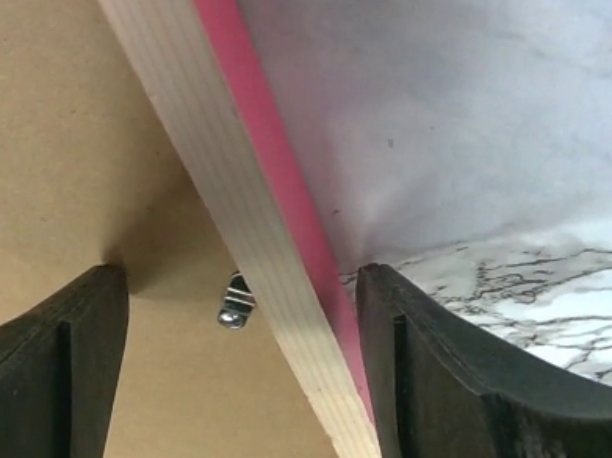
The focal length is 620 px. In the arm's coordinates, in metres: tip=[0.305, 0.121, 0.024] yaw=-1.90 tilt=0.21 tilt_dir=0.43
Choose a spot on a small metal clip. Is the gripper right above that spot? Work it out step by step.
Small metal clip: at (237, 304)
Spot straight below the gripper: (243, 274)
Offset right in the picture ≈ -0.002 m
Offset up in the picture ≈ -0.010 m
Picture right, in the arm's axes = (cos(yaw), sin(yaw)) = (cos(-1.90), sin(-1.90)) = (-0.323, -0.946)
Picture up, in the arm's axes = (-sin(yaw), cos(yaw)) = (0.946, -0.323)
Move = offset right · picture right + offset up · picture up = -0.002 · (-0.323, -0.946) + (-0.010) · (0.946, -0.323) = (-0.009, 0.005) m
New position = tip + move = (0.305, 0.121) + (-0.009, 0.005) = (0.296, 0.126) m
Distance to move = √((-0.009)² + 0.005²) = 0.010 m
Lined up (within 0.02 m)? 0.010 < 0.02, so yes
